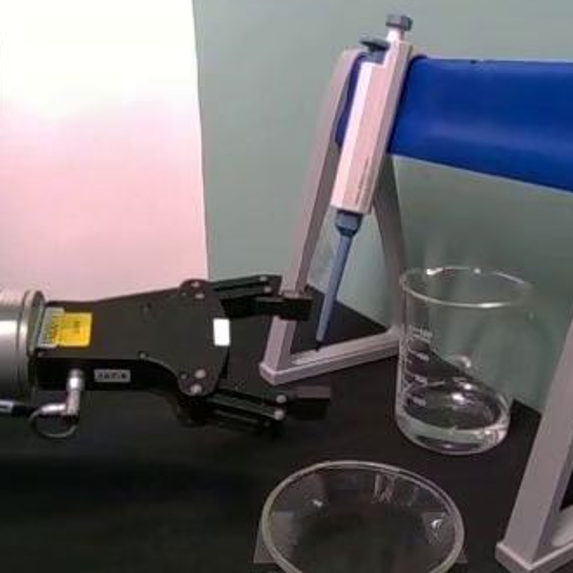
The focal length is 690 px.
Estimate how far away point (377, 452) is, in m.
0.500
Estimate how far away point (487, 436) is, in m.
0.499
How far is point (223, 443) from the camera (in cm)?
50.3
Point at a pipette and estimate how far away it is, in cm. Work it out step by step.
Location: (382, 72)
Endpoints: (335, 175), (376, 185)
Apparent size = √((376 - 335)² + (185 - 175)²) = 42 px
Physical size ≈ 3.0 cm
Depth = focal length × physical size / apparent size = 690 × 3.0 / 42 = 49.3 cm
